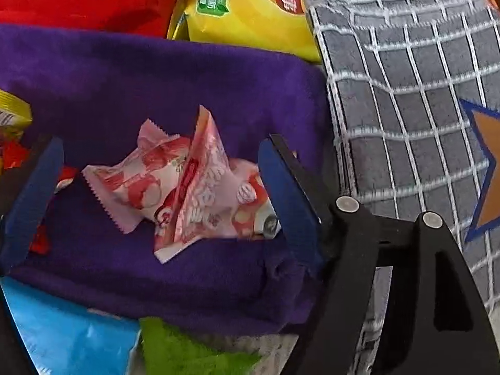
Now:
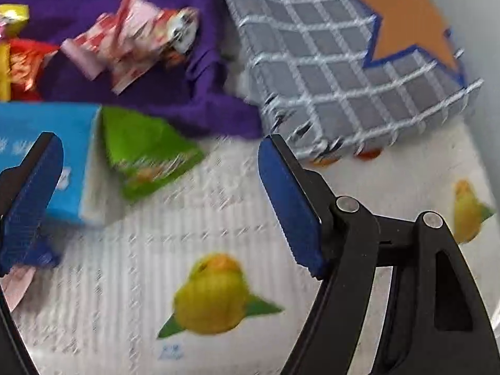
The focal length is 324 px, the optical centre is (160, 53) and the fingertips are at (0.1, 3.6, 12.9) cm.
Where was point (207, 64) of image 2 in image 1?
[297, 271]
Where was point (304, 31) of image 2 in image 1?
[421, 193]
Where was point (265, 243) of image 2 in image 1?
out of view
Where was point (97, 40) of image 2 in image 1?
[139, 186]
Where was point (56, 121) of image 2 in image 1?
[76, 348]
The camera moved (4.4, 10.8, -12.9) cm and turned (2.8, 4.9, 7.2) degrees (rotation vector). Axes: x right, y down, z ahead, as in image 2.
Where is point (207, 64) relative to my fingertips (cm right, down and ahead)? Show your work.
In image 1: (297, 271)
Lens distortion: too large to triangulate
Depth by eye ≈ 27.5 cm
Right of the camera = (x - centre x) * depth / focal length = (207 - 160) * 27.5 / 324 = 4.0 cm
Down from the camera = (y - centre y) * depth / focal length = (64 - 53) * 27.5 / 324 = 0.9 cm
From the fingertips = (right, down, depth) - fingertips = (4.0, 0.9, 27.5) - (0.1, 3.6, 12.9) = (3.9, -2.7, 14.6) cm
Is that point where the fingertips would close? no
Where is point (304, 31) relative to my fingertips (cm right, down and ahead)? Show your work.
In image 1: (421, 193)
Lens distortion: too large to triangulate
Depth by eye ≈ 30.1 cm
Right of the camera ≈ 14.4 cm
Down from the camera ≈ -2.2 cm
From the fingertips = (right, down, depth) - fingertips = (14.4, -2.2, 30.1) - (0.1, 3.6, 12.9) = (14.3, -5.8, 17.2) cm
Is that point where the fingertips would close? no
